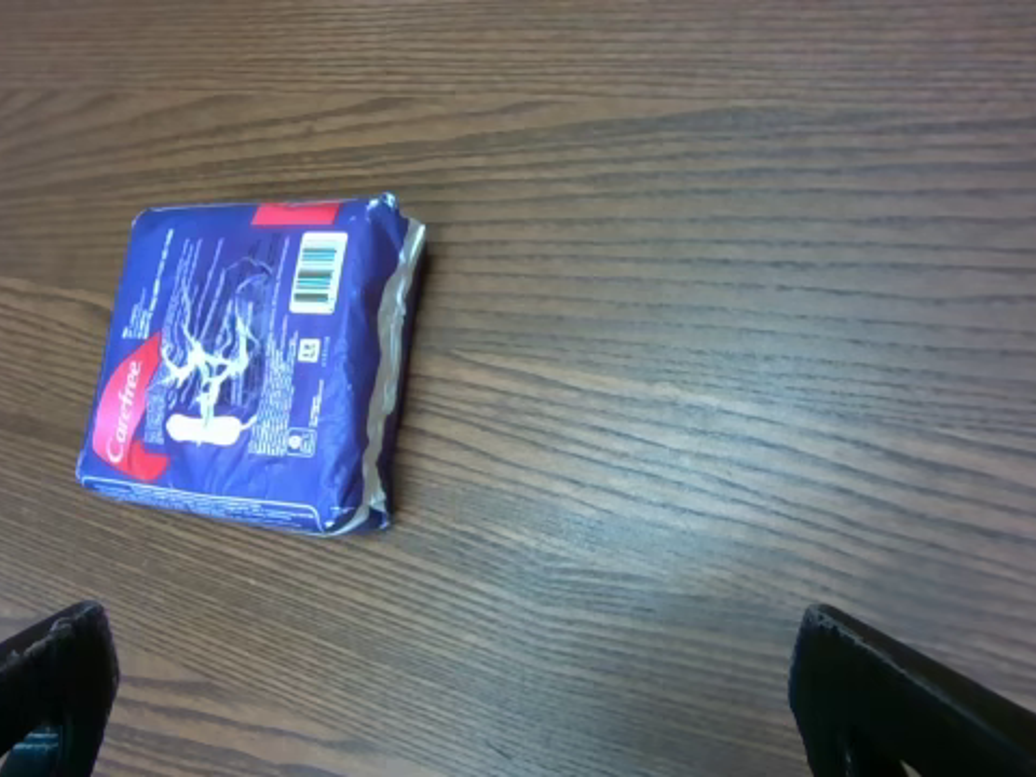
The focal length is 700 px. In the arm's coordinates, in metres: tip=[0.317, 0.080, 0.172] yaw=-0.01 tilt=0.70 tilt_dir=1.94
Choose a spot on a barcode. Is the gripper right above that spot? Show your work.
Barcode: at (322, 244)
Where the gripper would land: (593, 576)
Offset right in the picture: about -0.092 m
Offset up in the picture: about 0.122 m
Picture right, in the arm's axes = (cos(yaw), sin(yaw)) = (cos(-0.01), sin(-0.01)) = (1.000, -0.010)
Picture up, in the arm's axes = (-sin(yaw), cos(yaw)) = (0.010, 1.000)
Move = offset right * picture right + offset up * picture up = -0.092 * (1.000, -0.010) + 0.122 * (0.010, 1.000) = (-0.091, 0.123) m
Goal = tip + move = (0.317, 0.080) + (-0.091, 0.123) = (0.226, 0.203) m
Length of the move = sqrt((-0.091)^2 + 0.123^2) = 0.153 m
Lined up (within 0.02 m)? 0.153 >= 0.02, so no
